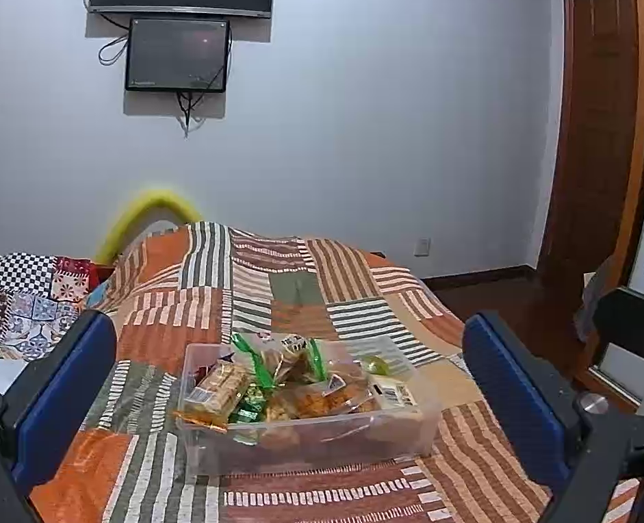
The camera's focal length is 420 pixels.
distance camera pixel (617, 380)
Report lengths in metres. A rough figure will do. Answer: Roughly 1.23 m
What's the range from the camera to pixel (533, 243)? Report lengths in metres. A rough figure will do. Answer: Roughly 2.40 m
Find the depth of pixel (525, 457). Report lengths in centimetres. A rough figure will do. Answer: Roughly 8 cm
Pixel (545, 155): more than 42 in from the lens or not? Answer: Yep
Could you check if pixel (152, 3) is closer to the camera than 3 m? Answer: Yep
